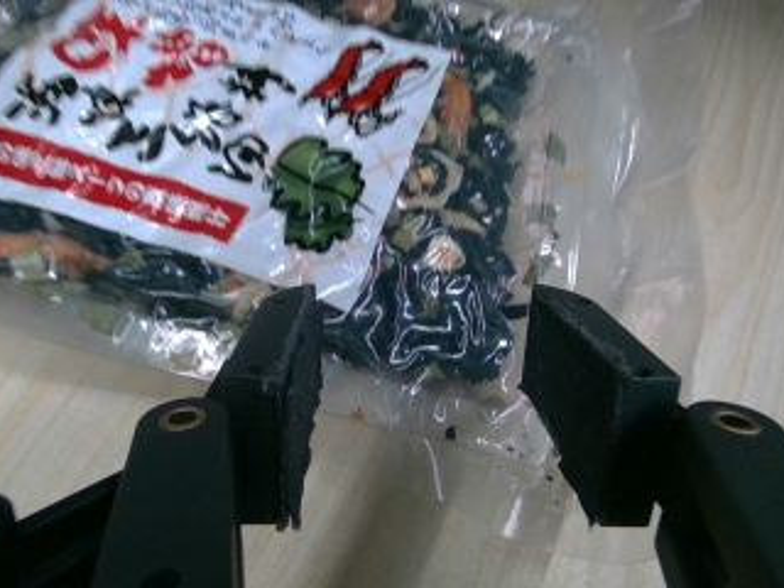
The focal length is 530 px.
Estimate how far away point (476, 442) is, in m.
0.13
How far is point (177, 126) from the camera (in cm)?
14.9
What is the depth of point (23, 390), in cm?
12.9
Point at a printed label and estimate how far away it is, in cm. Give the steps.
Location: (202, 123)
Edge pixels: (14, 58), (399, 181)
Apparent size = sqrt((399 - 14)^2 + (181 - 58)^2) = 404 px
Physical size: about 12.0 cm
Depth = focal length * physical size / apparent size = 530 * 12.0 / 404 = 15.7 cm
